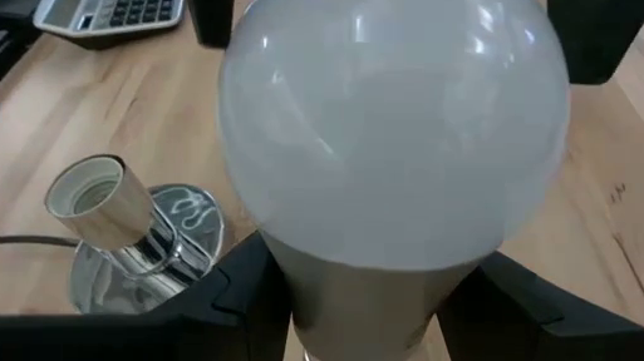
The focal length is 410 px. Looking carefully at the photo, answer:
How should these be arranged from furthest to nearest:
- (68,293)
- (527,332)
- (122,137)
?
1. (122,137)
2. (68,293)
3. (527,332)

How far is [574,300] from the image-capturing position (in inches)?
2.57

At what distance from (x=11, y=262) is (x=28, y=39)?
34.7 centimetres

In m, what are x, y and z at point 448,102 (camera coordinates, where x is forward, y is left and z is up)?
(0.063, -0.020, 0.012)

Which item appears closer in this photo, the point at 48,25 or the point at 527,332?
the point at 527,332

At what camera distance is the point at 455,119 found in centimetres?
6.3

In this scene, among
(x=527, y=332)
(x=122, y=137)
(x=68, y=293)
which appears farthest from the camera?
(x=122, y=137)

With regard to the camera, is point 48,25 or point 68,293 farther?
point 48,25

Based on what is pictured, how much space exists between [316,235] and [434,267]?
0.022m

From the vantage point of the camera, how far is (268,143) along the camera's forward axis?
70 millimetres

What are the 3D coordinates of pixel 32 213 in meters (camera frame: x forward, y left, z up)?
(0.324, 0.230, -0.026)

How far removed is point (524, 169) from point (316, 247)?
38mm

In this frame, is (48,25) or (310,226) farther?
(48,25)

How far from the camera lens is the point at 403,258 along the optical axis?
71 mm

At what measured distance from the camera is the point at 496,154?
0.066m

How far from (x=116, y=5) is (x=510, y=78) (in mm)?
534

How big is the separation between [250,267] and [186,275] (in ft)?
0.577

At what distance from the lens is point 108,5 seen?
47.8cm

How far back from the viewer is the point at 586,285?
0.700 feet

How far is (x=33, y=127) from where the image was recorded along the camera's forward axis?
1.309 feet

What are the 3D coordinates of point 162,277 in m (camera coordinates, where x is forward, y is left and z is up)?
(0.228, 0.089, -0.054)

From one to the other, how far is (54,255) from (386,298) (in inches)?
11.64

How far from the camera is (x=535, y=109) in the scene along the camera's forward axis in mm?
67
